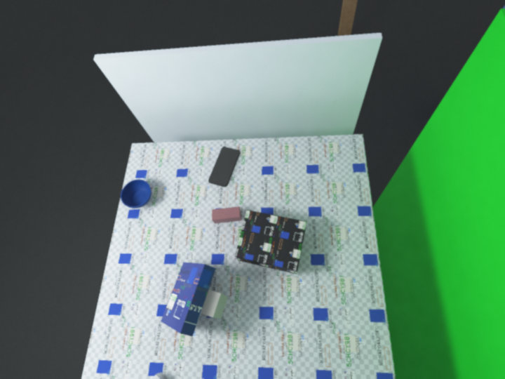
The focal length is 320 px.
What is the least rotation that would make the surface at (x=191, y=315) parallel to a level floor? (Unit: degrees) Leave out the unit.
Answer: 41
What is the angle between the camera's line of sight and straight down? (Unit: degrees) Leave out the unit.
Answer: 25
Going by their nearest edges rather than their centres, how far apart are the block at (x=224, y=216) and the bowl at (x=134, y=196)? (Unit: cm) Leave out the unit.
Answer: 21.7
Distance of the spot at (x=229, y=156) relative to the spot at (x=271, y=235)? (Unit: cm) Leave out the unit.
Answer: 34.1
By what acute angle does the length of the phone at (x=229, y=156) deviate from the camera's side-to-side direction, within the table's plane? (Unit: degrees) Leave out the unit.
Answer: 71
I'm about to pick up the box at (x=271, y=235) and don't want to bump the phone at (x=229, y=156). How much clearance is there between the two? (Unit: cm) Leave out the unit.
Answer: 13.5
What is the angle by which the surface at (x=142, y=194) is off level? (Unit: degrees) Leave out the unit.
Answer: 3
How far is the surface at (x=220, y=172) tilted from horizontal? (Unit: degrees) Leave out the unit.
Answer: 0
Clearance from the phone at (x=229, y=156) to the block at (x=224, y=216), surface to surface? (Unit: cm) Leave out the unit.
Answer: 8.8
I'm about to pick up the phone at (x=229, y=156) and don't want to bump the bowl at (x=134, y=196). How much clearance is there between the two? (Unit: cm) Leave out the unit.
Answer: 19.1
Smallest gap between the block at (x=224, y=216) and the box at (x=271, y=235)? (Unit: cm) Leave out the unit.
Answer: 2.2
